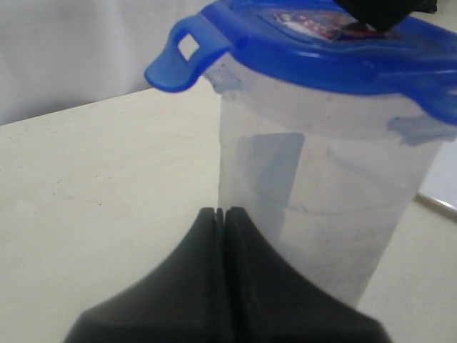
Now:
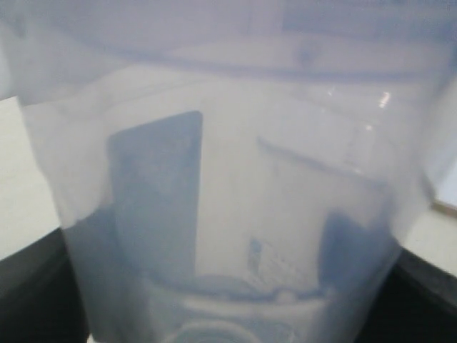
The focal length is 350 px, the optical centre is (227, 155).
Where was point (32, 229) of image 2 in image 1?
[153, 193]
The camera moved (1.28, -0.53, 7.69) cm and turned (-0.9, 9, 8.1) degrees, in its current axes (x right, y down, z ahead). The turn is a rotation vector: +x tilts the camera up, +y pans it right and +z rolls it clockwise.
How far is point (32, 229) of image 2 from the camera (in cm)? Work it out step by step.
Match in image 1: (153, 193)
Lens distortion: small
With the camera's turn undone = (153, 193) rotated by (0.9, -9, -8.1) degrees = (100, 204)
Parallax in x = 100 - 32 = 68 px
Pixels from centre = 100 - 227 = -127 px
Depth = (focal length * move right - pixels from centre * move ahead) / parallax = (350 * 1.28 - (-127) * 7.69) / 68 = (448 - (-976.63)) / 68 = 1424.63 / 68 = 21.0 cm
